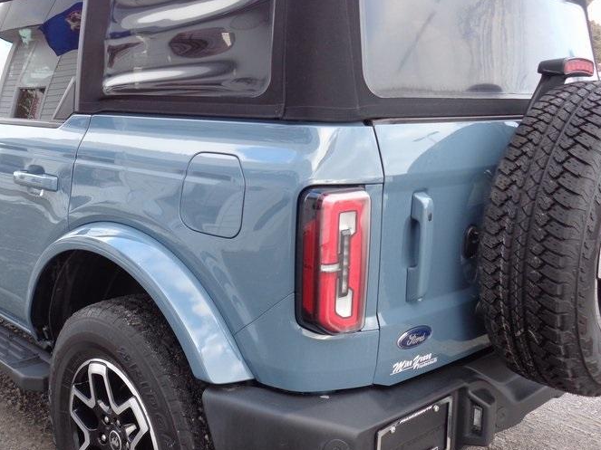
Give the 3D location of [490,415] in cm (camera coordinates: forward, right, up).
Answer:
(203, 55, -55)

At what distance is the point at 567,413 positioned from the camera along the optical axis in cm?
342

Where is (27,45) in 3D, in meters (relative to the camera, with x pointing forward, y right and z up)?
(2.84, -1.17, 0.77)

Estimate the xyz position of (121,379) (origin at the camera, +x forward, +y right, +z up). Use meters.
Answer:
(2.14, -0.57, -0.49)

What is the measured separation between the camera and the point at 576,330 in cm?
191

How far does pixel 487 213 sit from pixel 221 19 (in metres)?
0.96

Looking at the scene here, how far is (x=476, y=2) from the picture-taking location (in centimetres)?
223

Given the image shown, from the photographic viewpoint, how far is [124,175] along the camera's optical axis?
2.15 metres

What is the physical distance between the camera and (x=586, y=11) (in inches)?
117

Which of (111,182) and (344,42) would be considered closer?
(344,42)

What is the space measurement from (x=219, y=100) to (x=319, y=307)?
0.71 metres

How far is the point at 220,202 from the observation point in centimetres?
186

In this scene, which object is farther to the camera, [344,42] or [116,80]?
[116,80]

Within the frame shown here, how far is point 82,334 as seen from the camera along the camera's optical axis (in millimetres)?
2177

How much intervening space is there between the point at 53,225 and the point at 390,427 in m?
1.42

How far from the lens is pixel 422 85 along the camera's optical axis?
6.69 feet

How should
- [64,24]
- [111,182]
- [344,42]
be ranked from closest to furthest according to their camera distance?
[344,42] < [111,182] < [64,24]

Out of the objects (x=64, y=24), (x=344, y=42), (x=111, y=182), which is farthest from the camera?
(x=64, y=24)

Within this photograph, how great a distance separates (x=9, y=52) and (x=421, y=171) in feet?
6.71

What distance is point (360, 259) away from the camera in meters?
1.77

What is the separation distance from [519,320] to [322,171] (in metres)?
0.72

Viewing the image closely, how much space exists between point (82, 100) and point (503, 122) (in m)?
1.46

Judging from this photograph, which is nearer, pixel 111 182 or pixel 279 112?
pixel 279 112
